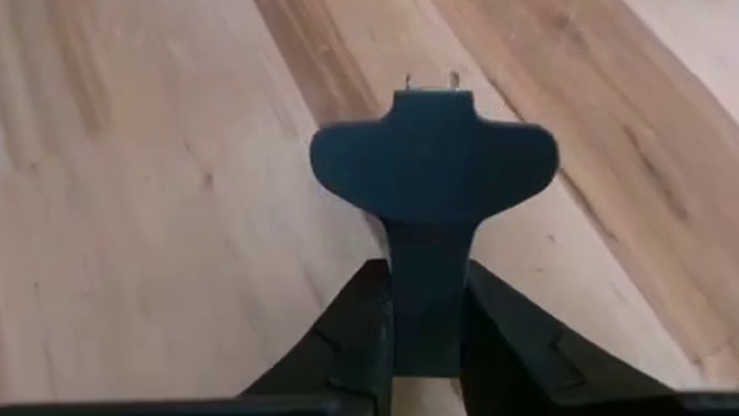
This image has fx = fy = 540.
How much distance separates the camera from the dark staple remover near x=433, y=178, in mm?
84 mm

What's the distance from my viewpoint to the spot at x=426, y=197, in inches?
3.4 in

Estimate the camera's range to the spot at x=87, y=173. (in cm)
14.2 cm

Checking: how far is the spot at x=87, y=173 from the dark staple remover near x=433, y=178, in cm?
10.2 cm

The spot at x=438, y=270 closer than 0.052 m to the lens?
no

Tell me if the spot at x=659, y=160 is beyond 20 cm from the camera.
no

